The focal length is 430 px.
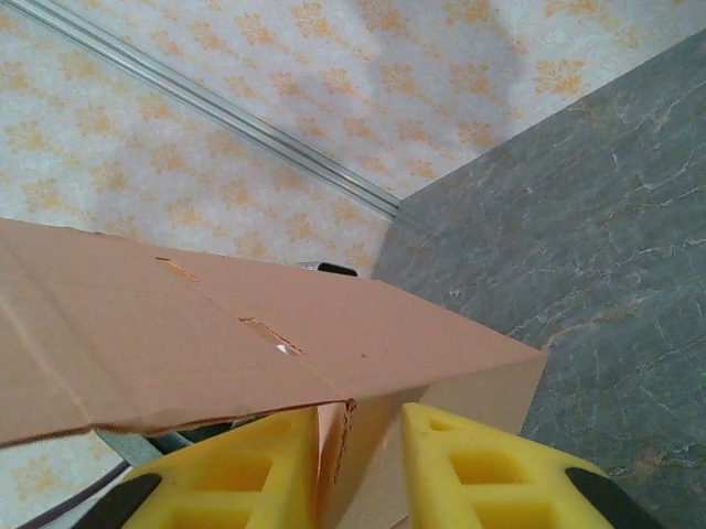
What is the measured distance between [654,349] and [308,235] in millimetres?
599

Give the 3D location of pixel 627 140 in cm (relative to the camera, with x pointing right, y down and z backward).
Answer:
(23.0, -10.3, -36.5)

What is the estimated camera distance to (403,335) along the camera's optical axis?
143 mm

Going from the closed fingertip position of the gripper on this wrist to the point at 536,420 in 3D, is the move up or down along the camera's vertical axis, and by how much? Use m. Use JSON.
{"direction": "down", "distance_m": 0.083}

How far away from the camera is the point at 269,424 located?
0.263ft

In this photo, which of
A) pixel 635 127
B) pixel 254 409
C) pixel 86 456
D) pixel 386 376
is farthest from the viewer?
pixel 86 456

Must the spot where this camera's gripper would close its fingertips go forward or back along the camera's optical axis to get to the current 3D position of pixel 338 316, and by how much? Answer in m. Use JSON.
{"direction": "forward", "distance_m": 0.042}

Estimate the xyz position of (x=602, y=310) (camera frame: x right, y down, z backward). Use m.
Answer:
(0.178, 0.036, -0.311)

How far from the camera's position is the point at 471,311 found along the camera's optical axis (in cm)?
45.7

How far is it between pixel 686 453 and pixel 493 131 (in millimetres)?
426

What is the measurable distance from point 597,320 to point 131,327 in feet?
1.046

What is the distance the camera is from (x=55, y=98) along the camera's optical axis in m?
0.666

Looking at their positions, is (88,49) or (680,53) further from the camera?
(88,49)

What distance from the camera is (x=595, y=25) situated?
0.380 metres

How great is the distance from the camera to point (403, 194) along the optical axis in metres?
0.807

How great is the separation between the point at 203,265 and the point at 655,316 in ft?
0.911

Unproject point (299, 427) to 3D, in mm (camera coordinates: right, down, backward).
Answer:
(-11, 30, -79)

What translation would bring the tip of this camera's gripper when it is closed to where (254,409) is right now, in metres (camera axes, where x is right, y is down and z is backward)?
(-0.016, -0.013, 0.028)

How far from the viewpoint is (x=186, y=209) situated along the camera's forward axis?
71.6cm

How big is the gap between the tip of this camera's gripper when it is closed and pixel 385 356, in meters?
0.023

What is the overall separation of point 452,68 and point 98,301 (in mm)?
489

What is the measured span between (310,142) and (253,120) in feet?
0.348

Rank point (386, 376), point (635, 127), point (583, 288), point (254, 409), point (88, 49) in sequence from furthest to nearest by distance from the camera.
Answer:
point (88, 49)
point (635, 127)
point (583, 288)
point (386, 376)
point (254, 409)

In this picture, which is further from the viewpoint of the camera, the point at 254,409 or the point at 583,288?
the point at 583,288

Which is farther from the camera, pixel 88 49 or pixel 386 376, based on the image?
pixel 88 49

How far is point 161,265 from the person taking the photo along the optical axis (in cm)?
12.2

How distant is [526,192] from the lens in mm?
466
